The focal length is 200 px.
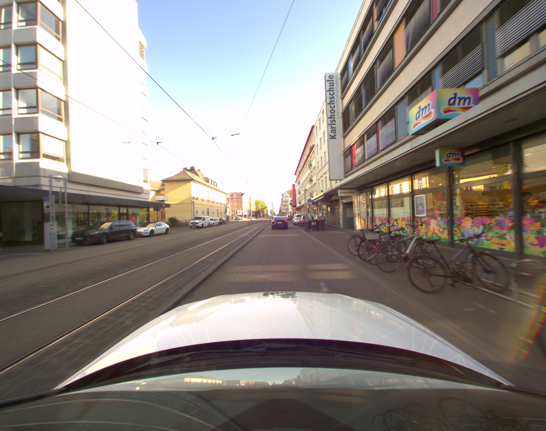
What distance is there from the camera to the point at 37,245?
14.7 metres

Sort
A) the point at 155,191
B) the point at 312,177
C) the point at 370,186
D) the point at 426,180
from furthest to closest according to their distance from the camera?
the point at 155,191
the point at 312,177
the point at 370,186
the point at 426,180

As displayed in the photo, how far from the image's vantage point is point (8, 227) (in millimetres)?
15327

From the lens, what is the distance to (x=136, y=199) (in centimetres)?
2443

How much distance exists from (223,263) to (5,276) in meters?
6.09

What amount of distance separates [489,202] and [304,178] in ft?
120

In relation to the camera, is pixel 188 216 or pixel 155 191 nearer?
pixel 188 216

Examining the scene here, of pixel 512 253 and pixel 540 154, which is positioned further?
pixel 540 154

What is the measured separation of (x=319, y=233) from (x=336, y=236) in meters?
2.49

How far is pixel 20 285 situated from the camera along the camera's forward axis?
4830mm

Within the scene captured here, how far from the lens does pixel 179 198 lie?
39444 mm

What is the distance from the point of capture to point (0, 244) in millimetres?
12263

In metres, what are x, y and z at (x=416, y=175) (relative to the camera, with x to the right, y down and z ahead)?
(6.39, -1.76, 9.37)

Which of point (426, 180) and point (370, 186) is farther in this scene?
point (370, 186)

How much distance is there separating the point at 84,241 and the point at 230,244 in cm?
1117

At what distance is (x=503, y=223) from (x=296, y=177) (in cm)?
6853

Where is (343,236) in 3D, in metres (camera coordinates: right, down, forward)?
(4.31, 1.40, 13.18)

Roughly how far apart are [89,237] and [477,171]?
22109mm

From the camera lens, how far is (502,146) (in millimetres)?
5714

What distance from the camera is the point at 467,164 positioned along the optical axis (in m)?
6.85

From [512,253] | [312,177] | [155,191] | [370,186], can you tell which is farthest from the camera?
[155,191]

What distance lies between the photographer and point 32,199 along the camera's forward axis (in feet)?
44.1

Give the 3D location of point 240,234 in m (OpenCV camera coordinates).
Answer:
(-2.85, 1.59, 15.91)
